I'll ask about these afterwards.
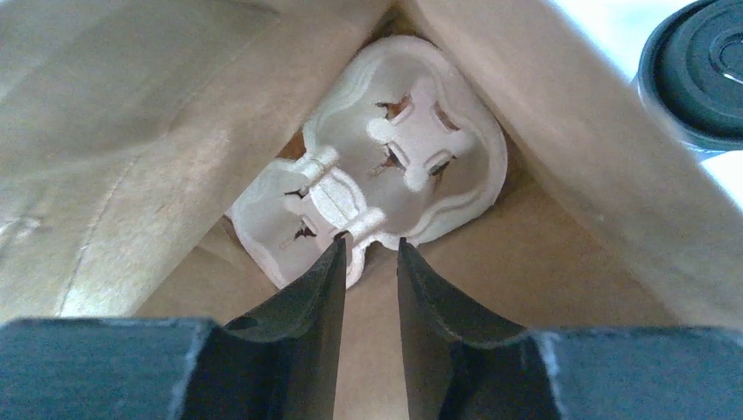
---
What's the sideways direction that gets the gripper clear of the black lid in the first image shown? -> Left
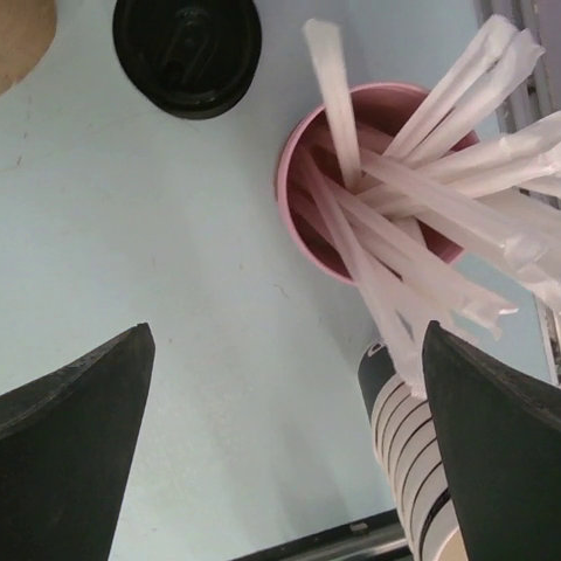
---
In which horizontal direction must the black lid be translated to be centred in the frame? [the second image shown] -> Right
